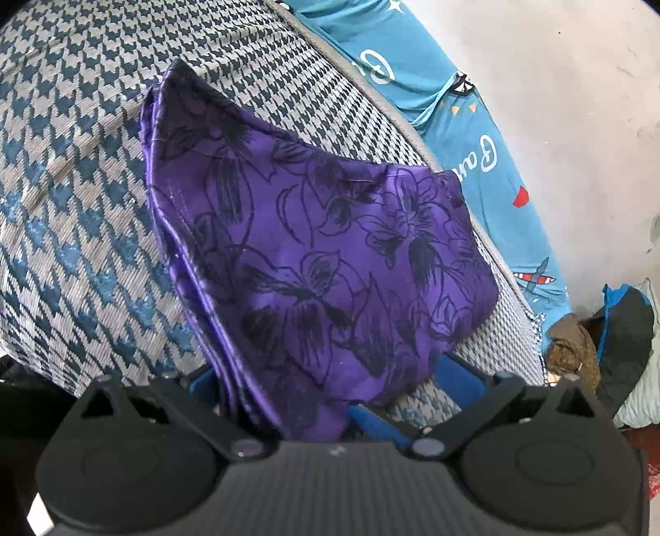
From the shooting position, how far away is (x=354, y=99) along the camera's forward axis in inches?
16.21

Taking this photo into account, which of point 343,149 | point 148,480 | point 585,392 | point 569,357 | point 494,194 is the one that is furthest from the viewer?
point 569,357

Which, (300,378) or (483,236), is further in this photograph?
(483,236)

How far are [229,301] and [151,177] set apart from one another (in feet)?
0.243

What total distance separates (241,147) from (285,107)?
0.131m

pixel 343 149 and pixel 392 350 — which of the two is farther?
pixel 343 149

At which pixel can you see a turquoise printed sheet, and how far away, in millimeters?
(466, 136), 545 millimeters

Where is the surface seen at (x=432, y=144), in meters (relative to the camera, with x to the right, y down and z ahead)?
(0.191, -0.277, 0.556)

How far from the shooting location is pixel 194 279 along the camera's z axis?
12.6cm

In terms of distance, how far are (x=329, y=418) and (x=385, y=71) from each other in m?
0.556

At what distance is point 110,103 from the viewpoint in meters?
0.127

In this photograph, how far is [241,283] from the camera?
0.509ft

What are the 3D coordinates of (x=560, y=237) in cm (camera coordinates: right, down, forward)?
(76.4, -15.0, 83.8)

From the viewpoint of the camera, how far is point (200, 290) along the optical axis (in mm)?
127

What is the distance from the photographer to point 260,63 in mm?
271

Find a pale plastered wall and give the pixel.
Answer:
(577,103)

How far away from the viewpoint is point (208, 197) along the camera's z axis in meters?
0.156

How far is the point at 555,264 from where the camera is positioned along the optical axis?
2.665 feet

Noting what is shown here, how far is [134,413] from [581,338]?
3.750 ft

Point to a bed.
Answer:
(74, 174)
